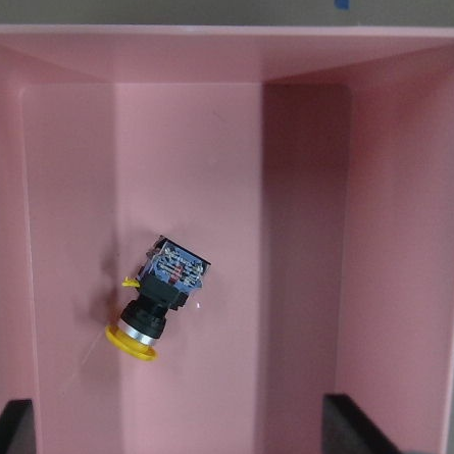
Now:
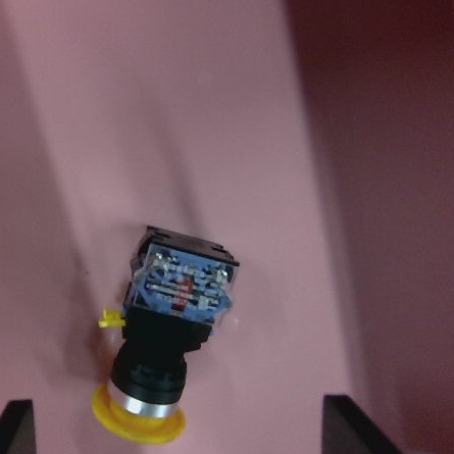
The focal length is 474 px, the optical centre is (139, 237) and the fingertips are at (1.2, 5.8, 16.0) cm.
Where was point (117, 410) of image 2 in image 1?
[121, 335]
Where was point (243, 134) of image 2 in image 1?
[226, 196]
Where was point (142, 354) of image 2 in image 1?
[145, 304]
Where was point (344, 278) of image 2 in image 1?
[265, 294]
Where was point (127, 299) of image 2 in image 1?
[141, 273]
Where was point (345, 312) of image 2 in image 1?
[262, 315]
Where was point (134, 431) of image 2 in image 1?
[128, 347]
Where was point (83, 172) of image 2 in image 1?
[132, 196]
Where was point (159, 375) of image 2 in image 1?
[152, 318]
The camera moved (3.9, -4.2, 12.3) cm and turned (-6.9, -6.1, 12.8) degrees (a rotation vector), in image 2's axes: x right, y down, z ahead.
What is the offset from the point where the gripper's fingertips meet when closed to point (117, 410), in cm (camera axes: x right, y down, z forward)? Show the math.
In image 1: (121, 335)
Lens distortion: small
With the camera's turn undone = (121, 335) rotated by (6.9, 6.1, -12.8) degrees = (187, 273)
Disparity in y = 273 - 410 = -137 px
Pixels from centre = 273 - 237 = 36 px
Depth = (focal length * move down - pixels from centre * move ahead) / disparity = (474 * (-4.2) - 36 * 12.3) / (-137) = (-1990.8 - 442.8) / (-137) = -2433.6 / (-137) = 17.8 cm
Right of the camera = (x - centre x) * depth / focal length = (117 - 139) * 17.8 / 474 = -0.8 cm
Down from the camera = (y - centre y) * depth / focal length = (410 - 237) * 17.8 / 474 = 6.5 cm
From the fingertips = (right, down, depth) - fingertips = (-0.8, 6.5, 17.8) - (1.2, 5.8, 16.0) = (-2.0, 0.7, 1.8) cm
If I closed now, would that point be between the fingertips? no
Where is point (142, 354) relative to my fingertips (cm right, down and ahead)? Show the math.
In image 1: (145, 304)
Lens distortion: small
With the camera's turn undone = (145, 304) rotated by (6.9, 6.1, -12.8) degrees = (203, 239)
Disparity in y = 239 - 354 = -115 px
Pixels from centre = 239 - 237 = 2 px
Depth = (focal length * move down - pixels from centre * move ahead) / disparity = (474 * (-4.2) - 2 * 12.3) / (-115) = (-1990.8 - 24.6) / (-115) = -2015.4 / (-115) = 17.5 cm
Right of the camera = (x - centre x) * depth / focal length = (142 - 139) * 17.5 / 474 = 0.1 cm
Down from the camera = (y - centre y) * depth / focal length = (354 - 237) * 17.5 / 474 = 4.3 cm
From the fingertips = (right, down, depth) - fingertips = (0.1, 4.3, 17.5) - (1.2, 5.8, 16.0) = (-1.1, -1.5, 1.5) cm
If I closed now, would that point be between the fingertips? no
